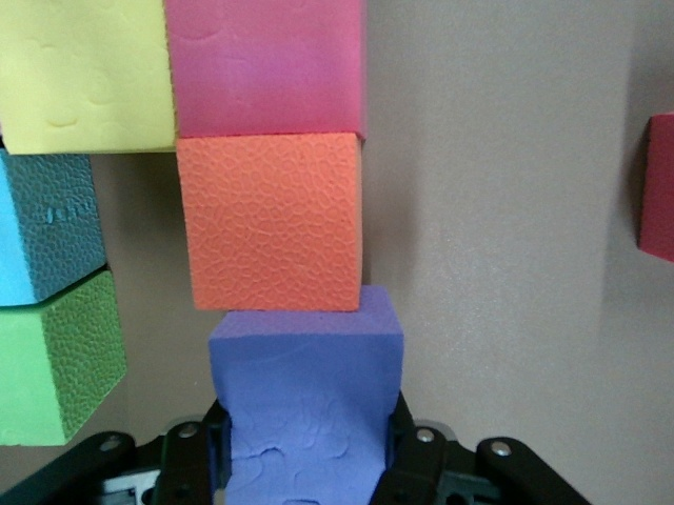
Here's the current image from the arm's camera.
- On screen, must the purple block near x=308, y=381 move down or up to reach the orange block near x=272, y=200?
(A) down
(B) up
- (B)
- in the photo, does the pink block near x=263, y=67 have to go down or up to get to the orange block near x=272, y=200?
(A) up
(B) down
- (B)
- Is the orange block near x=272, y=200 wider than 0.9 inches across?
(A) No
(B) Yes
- (B)
